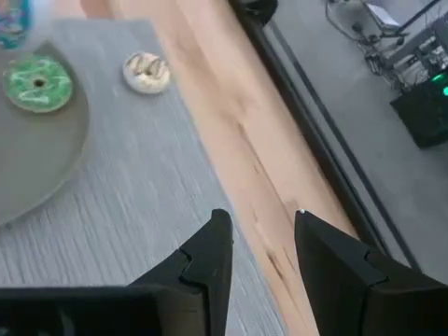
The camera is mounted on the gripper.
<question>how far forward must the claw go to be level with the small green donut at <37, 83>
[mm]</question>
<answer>163 millimeters</answer>
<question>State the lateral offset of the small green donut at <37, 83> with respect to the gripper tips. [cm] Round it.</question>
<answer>18 centimeters left</answer>
